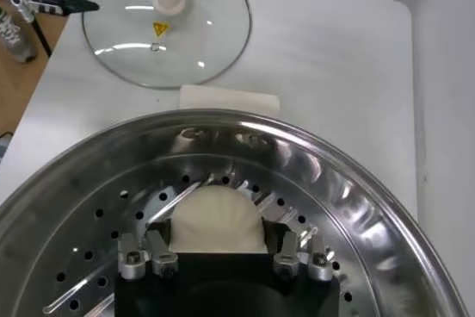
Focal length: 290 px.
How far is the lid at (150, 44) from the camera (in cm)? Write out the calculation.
Physical size ≈ 25.5 cm
Opposite edges: (89, 44), (246, 44)
Size in pixels = 246 - 89 = 157 px
Depth = focal length · physical size / size in pixels = 290 · 25.5 / 157 = 47.1 cm
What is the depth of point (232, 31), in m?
0.475
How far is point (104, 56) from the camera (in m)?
0.449
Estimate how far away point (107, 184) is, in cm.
23.4
